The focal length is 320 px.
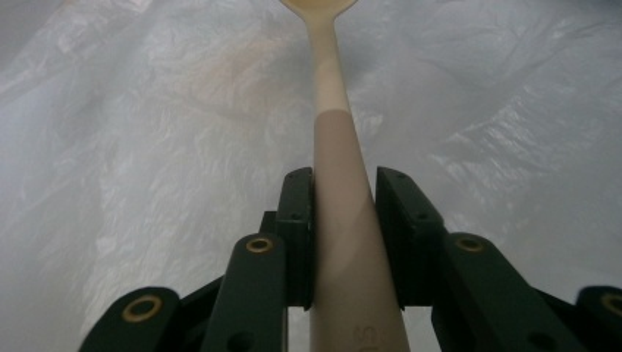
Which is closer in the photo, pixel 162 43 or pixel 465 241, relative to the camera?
pixel 465 241

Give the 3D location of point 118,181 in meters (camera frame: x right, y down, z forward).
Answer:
(-0.115, 0.003, 0.190)

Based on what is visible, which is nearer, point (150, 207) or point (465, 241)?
point (465, 241)

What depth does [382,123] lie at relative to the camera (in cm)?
21.5

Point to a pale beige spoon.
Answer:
(338, 147)

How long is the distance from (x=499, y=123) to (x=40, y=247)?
29.1 centimetres

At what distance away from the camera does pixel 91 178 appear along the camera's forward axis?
0.626 ft

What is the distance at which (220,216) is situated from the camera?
179mm

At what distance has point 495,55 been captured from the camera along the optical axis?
0.256 metres

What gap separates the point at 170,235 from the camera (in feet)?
0.569

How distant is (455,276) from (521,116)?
8.28 inches

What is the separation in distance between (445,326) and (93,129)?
23.2 centimetres

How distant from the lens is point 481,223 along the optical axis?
18.1 cm

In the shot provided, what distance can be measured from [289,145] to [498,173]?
0.434 feet

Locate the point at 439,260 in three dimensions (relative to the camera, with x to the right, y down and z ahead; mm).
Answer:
(29, 19, 70)

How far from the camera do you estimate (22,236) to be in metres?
0.172

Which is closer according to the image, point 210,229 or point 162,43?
point 210,229

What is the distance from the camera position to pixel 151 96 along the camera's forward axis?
0.221 metres

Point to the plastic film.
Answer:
(148,147)
